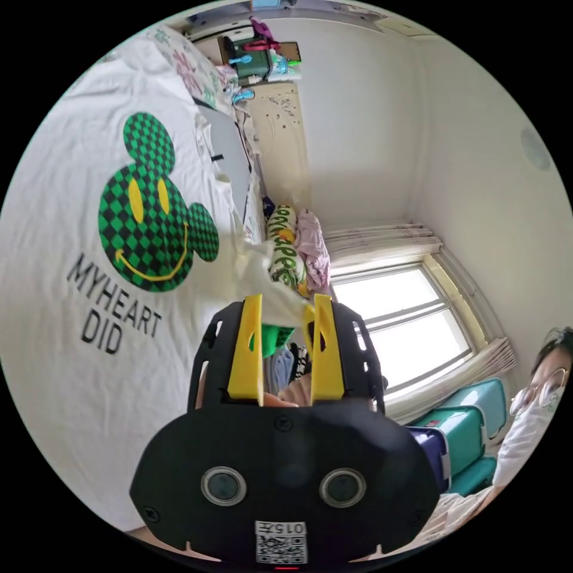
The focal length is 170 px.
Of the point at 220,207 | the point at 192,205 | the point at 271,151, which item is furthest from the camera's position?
the point at 271,151

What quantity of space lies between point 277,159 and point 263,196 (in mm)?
724

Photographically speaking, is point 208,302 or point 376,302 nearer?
point 208,302

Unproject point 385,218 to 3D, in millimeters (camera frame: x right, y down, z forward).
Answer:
(2450, -1853, 3542)

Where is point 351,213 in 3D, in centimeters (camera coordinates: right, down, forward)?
(145.0, -179.4, 344.7)

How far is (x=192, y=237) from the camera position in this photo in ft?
1.280

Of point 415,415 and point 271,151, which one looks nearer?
point 415,415

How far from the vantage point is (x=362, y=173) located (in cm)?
269.9

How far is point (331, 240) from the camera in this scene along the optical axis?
3.294 metres

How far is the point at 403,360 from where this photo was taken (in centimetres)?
214.6

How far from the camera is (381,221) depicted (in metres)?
3.575

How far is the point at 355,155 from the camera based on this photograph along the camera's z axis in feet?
7.904

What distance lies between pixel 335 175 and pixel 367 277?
86.27 inches

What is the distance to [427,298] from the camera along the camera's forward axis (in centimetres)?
274.7

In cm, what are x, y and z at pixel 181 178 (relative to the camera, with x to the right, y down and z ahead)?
(-29.1, -30.8, 33.6)

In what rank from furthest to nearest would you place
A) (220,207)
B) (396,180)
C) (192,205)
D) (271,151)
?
(396,180), (271,151), (220,207), (192,205)

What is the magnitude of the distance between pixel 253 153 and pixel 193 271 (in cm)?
248.3

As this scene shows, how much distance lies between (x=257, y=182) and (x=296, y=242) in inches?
46.46

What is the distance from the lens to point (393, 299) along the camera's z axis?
2.873 m

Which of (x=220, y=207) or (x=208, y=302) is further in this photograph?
(x=220, y=207)

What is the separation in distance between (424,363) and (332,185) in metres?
3.658

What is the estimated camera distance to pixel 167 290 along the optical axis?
271 mm

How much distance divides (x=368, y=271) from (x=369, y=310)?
891mm
